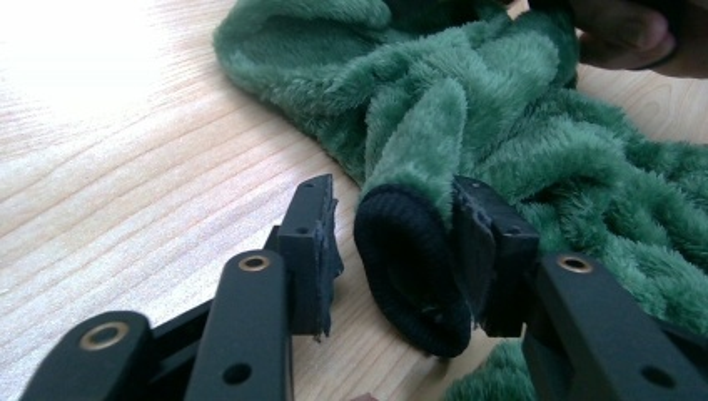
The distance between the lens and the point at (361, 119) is 14.5 cm.
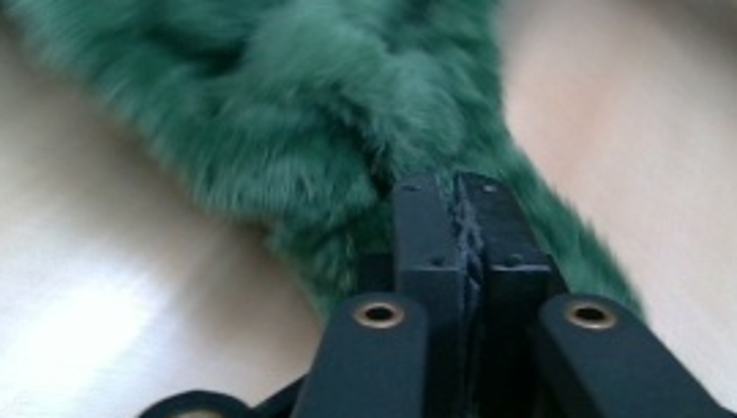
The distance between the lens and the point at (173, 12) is 11.7 cm.
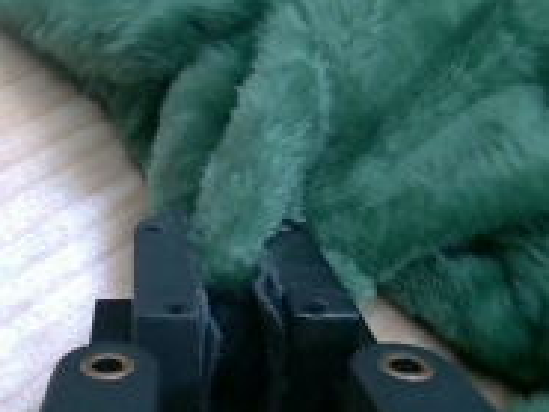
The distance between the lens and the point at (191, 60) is 12.2 cm.
